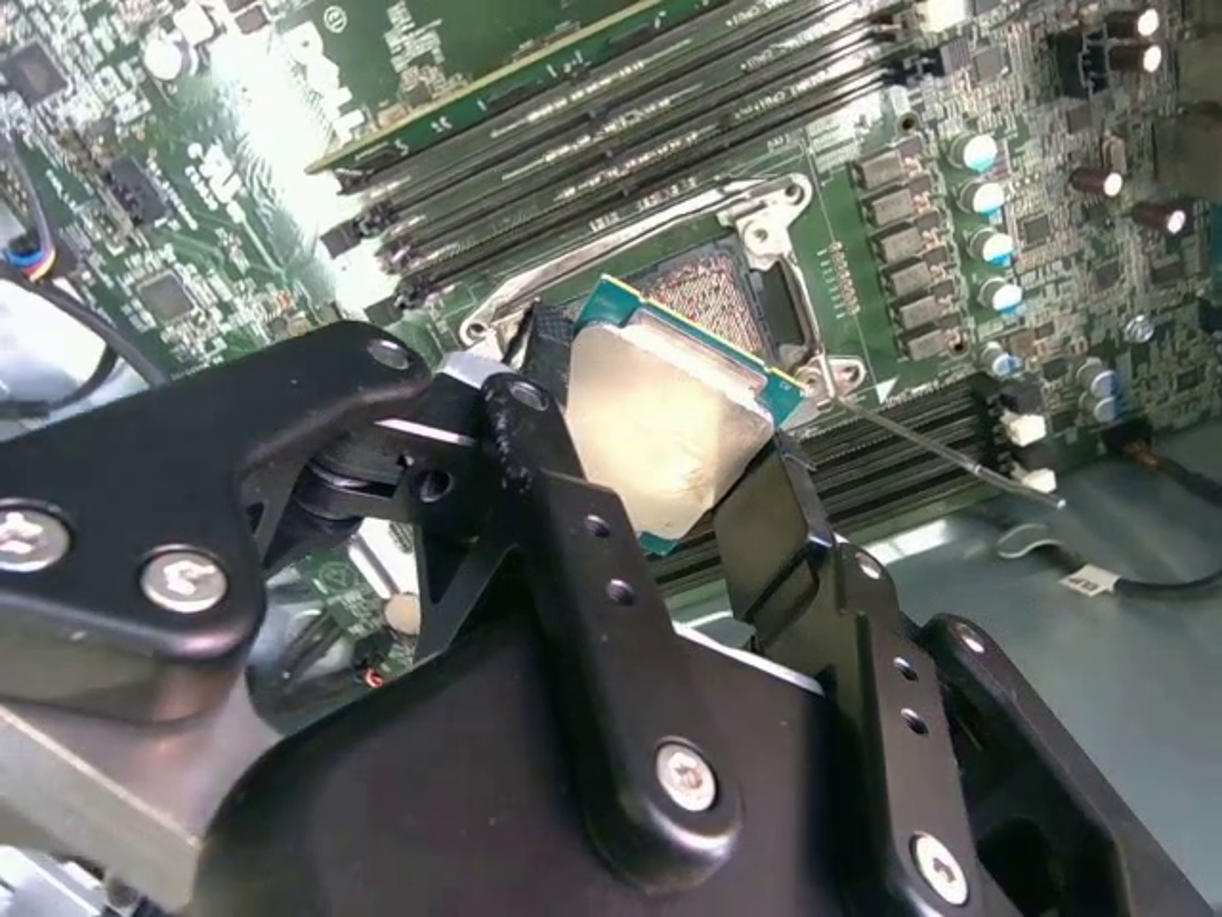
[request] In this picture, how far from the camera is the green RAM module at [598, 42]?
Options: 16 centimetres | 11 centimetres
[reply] 16 centimetres
